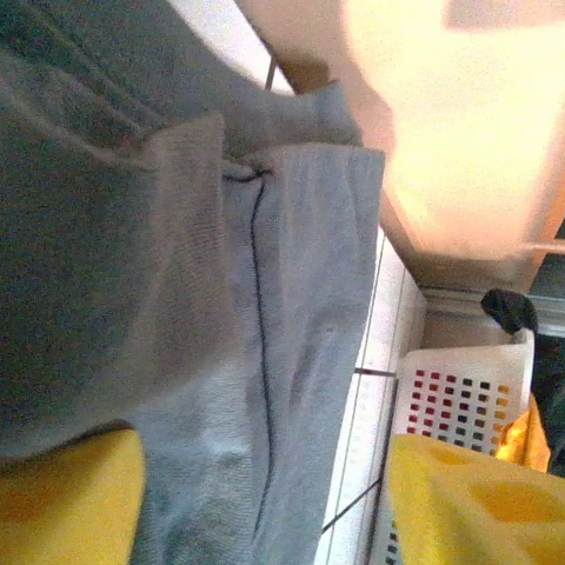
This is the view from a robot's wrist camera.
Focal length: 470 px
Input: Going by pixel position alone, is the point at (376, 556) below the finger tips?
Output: Yes.
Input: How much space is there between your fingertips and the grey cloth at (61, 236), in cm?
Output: 5.7 cm.
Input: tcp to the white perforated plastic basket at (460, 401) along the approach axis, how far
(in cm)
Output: 24.0 cm.
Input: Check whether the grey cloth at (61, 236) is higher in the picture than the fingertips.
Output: Yes.
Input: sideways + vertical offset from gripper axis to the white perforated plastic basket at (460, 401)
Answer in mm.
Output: 169 mm to the right; 191 mm down.
